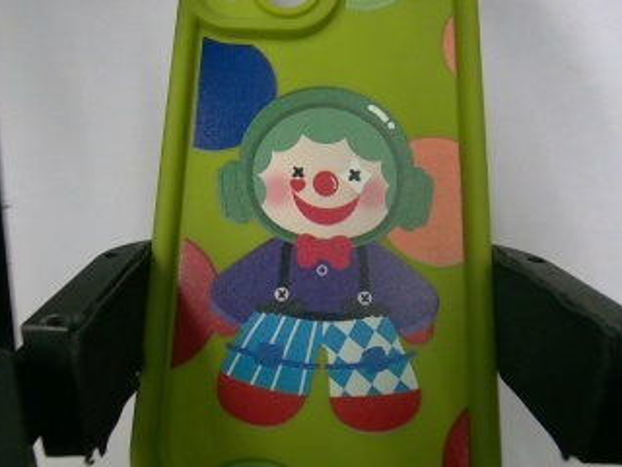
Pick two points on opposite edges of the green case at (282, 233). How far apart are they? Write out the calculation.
Physical size ≈ 6.5 cm
Opposite edges: (154, 233), (488, 233)
Size in the image = 488 − 154 = 334 px
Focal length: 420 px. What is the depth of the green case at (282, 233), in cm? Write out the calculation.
Depth = focal length × physical size ÷ size in the image = 420 × 6.5 ÷ 334 = 8.2 cm
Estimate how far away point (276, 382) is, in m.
0.077
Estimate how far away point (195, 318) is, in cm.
8.0
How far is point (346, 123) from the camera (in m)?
0.087
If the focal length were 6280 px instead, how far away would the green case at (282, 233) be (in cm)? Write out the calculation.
Depth = focal length × physical size ÷ size in the image = 6280 × 6.5 ÷ 334 = 122.2 cm
